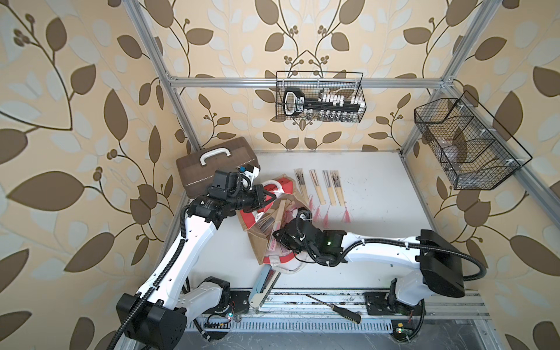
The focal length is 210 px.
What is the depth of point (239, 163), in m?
0.90
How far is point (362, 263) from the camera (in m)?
0.53
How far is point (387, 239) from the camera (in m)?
0.49
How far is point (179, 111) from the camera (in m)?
1.03
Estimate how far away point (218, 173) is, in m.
0.55
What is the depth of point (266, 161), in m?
1.23
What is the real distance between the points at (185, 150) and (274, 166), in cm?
48.2
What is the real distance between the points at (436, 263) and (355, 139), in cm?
85.5
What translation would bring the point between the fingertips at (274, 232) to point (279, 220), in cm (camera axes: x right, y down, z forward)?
1.9, -4.1, 2.6
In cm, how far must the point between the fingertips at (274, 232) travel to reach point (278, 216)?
6.8
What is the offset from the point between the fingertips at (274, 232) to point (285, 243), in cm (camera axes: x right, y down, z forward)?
4.2, 0.7, -9.6
